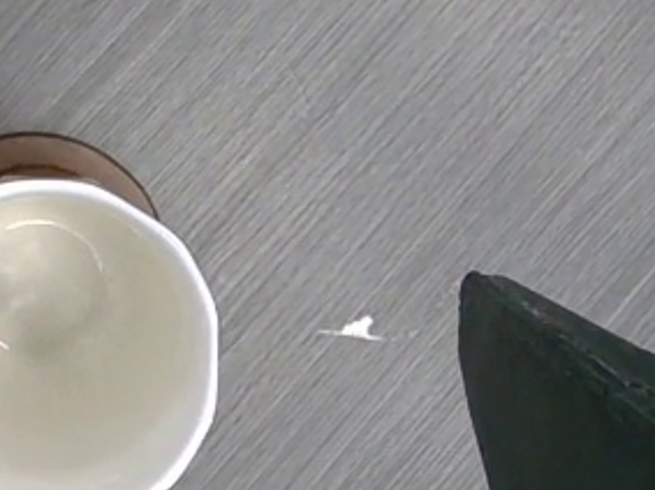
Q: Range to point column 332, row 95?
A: 13.9 inches from the camera.
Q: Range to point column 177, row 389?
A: 9.8 inches from the camera.
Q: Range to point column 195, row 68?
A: 13.3 inches from the camera.
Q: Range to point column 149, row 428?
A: 9.8 inches from the camera.
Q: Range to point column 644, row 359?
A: 4.4 inches from the camera.
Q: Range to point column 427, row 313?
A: 14.7 inches from the camera.
